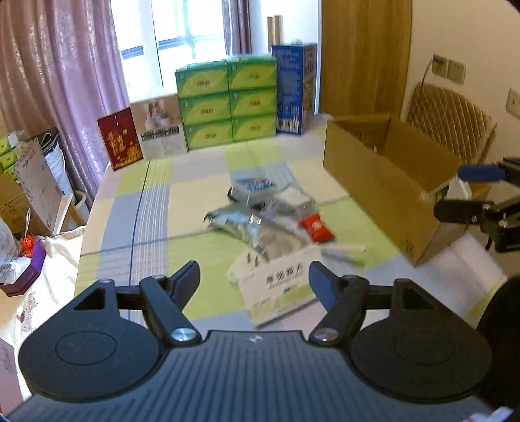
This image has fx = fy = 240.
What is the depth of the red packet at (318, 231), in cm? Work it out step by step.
Actual size ~ 5.8 cm
Edges: (307, 216), (326, 242)
Size in the image = sqrt((326 - 307)**2 + (242 - 216)**2) = 32 px
Depth = focal length * actual size / size in the image = 240 * 5.8 / 32 = 43.5 cm
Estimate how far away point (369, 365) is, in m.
0.045
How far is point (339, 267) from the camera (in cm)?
36.4
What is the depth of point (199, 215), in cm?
47.2
